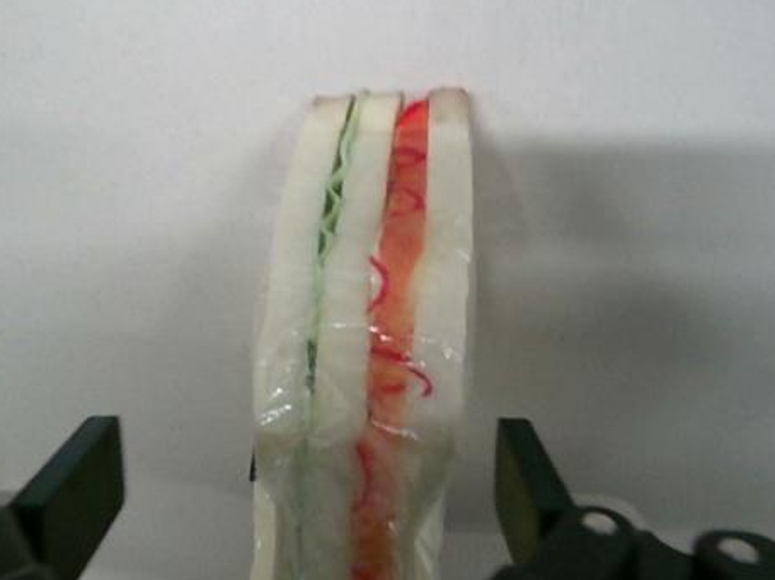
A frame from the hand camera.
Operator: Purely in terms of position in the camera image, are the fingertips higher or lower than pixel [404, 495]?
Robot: higher
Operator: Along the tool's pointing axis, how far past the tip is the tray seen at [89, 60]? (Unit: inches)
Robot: 2.4 inches
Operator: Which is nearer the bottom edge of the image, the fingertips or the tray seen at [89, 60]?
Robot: the fingertips
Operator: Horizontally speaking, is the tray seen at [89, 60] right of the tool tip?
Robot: no
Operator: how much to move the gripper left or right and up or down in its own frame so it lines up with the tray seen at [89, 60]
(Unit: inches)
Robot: left by 2.9 inches; up by 3.7 inches
